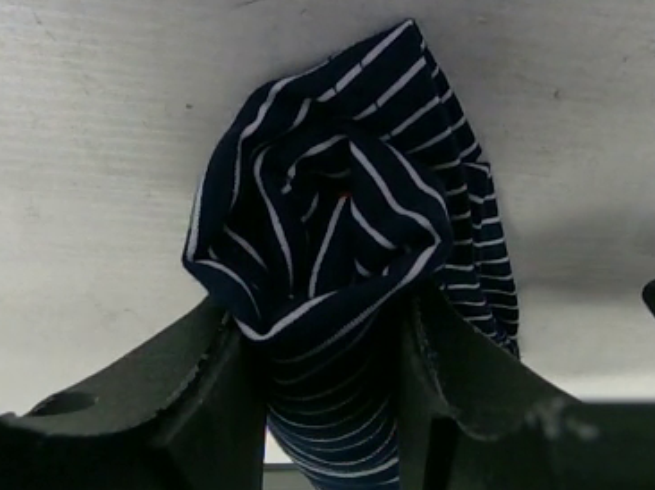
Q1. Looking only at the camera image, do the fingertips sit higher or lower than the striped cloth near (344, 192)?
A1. lower

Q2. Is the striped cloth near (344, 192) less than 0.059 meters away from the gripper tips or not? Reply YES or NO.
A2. YES

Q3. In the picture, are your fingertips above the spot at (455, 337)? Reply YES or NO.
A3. YES

